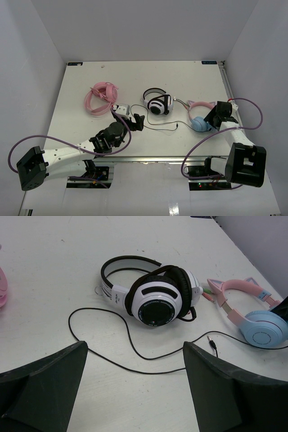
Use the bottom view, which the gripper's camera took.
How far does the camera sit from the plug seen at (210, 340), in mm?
Approximately 381 mm
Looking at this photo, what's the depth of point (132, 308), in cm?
Approximately 32.4 cm
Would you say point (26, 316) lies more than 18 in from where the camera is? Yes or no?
No
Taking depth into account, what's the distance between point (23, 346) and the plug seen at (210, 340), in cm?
Approximately 35.7 cm
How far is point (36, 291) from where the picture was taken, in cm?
Approximately 34.2 cm
